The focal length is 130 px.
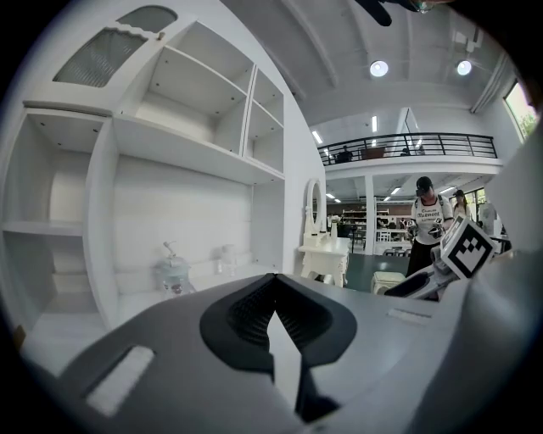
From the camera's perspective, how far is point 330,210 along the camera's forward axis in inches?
219.63

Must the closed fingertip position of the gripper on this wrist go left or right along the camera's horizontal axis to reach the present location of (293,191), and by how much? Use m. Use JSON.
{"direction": "right", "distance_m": 0.194}

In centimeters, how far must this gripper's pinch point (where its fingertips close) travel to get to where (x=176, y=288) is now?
40.7

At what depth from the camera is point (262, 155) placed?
72.4 centimetres

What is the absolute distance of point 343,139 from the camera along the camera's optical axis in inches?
171.08

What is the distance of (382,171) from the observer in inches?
110.15

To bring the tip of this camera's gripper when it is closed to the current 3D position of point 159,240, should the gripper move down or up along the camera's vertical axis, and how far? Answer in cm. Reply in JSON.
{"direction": "down", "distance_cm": 4.3}

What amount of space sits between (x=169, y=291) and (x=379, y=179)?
5.117 metres

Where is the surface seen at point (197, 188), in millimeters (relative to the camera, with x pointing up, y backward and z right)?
(119, -521, -334)

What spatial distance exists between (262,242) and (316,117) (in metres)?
5.280

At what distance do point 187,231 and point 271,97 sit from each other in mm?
937

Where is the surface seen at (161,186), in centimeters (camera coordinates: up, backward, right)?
(11.0, -40.0, -42.7)

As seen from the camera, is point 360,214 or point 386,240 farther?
point 360,214

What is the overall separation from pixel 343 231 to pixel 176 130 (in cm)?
449.5

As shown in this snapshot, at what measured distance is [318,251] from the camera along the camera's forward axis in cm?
110.0

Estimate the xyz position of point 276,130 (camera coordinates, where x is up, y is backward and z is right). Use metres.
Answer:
(0.489, -0.656, 0.024)

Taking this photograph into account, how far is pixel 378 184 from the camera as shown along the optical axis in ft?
12.567

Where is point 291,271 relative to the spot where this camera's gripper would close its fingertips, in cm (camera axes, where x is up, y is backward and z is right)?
(-50.5, -108.5, 18.4)

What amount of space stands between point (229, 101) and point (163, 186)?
45.8cm

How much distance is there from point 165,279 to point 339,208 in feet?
19.907

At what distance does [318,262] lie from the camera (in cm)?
111.6

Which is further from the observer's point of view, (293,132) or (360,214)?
(360,214)

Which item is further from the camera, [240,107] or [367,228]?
[367,228]

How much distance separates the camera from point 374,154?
9.861 feet

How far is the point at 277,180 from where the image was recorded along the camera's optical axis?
665 millimetres

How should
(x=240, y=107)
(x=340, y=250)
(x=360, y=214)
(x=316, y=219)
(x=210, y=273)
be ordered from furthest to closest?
(x=360, y=214)
(x=316, y=219)
(x=340, y=250)
(x=210, y=273)
(x=240, y=107)

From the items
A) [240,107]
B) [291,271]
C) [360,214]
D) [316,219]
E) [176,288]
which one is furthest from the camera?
[360,214]
